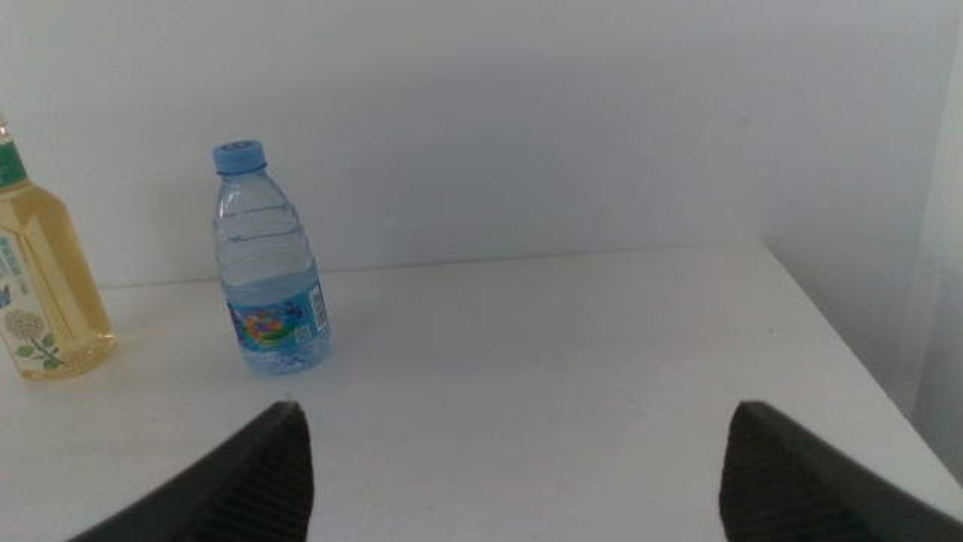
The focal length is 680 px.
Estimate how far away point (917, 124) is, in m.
0.590
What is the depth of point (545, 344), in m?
0.513
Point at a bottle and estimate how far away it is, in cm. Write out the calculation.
Position in the image: (265, 258)
Endpoints: (236, 141), (293, 371)
Apparent size = √((293 − 236)² + (371 − 141)²) = 237 px
Real size ≈ 16.9 cm
Depth = focal length × real size ÷ apparent size = 680 × 16.9 ÷ 237 = 48.5 cm
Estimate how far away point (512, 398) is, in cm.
45.2
